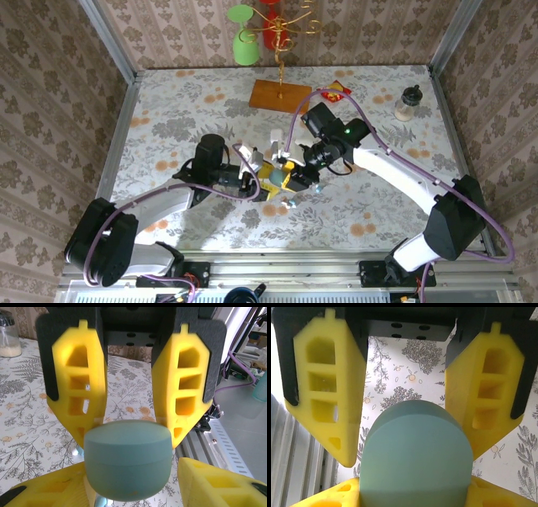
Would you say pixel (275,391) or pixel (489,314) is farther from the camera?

Pixel (275,391)

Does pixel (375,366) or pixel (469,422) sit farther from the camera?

Pixel (375,366)

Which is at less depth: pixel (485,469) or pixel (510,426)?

Pixel (510,426)

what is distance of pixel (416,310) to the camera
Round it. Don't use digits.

Ten centimetres

